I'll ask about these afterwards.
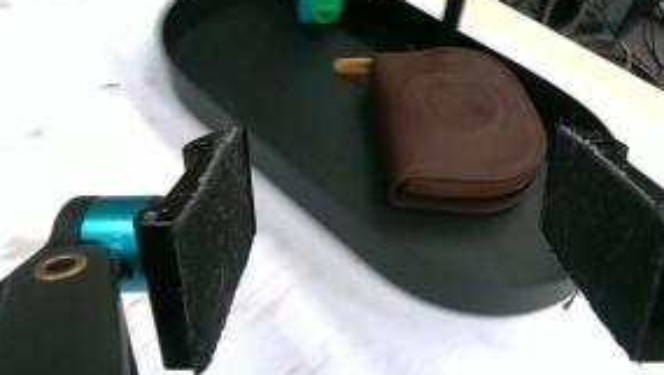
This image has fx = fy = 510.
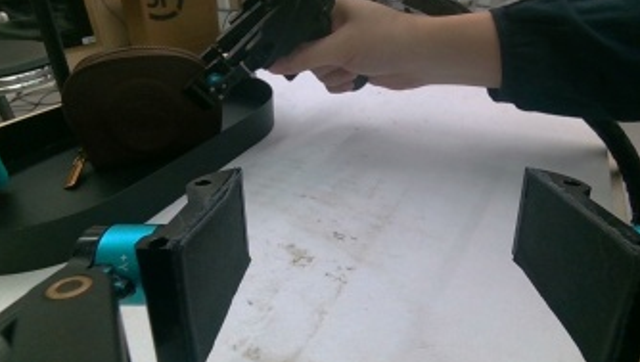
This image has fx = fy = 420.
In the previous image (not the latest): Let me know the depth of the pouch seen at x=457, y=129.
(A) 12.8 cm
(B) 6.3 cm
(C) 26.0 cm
(C)
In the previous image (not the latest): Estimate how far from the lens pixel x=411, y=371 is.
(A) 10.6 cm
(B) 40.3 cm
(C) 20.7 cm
(C)
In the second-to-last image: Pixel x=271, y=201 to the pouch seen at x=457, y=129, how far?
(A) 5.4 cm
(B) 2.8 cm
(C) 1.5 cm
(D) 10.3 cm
(D)
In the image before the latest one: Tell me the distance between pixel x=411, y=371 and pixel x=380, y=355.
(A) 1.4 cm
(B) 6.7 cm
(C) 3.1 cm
(A)
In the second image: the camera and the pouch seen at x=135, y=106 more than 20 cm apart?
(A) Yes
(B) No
(A)
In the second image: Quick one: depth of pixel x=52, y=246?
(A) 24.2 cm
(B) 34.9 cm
(A)
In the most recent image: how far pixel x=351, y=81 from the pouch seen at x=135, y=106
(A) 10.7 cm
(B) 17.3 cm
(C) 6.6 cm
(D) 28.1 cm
(B)
